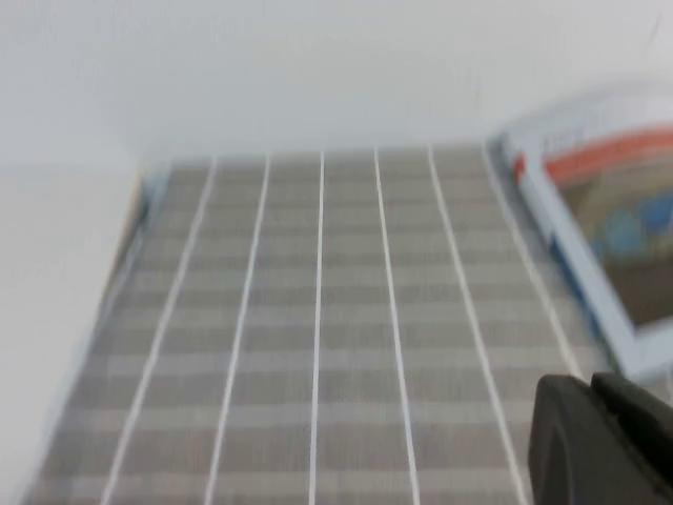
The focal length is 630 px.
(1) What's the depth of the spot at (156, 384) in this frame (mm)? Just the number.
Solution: 365
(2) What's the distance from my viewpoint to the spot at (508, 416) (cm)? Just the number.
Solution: 33.9
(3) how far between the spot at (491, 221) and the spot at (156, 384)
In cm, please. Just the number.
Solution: 27.6
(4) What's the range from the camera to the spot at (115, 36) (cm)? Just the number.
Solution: 51.3
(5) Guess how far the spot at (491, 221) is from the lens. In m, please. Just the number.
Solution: 0.492
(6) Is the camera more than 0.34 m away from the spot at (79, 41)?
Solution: Yes
